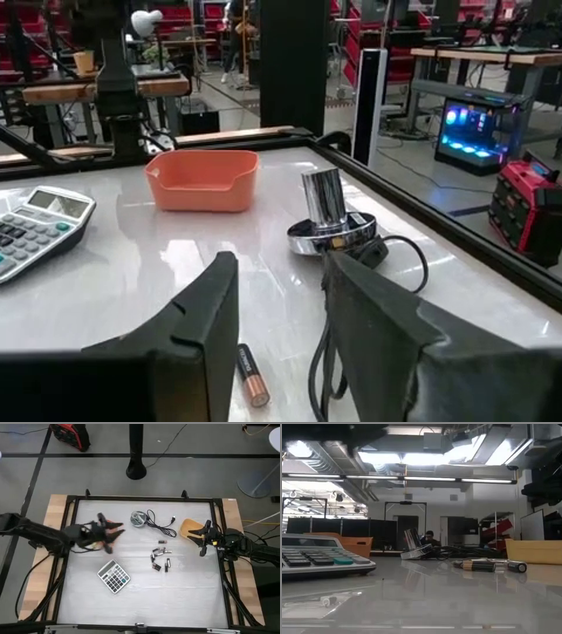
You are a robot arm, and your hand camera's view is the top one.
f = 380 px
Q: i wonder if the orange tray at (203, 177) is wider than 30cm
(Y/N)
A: N
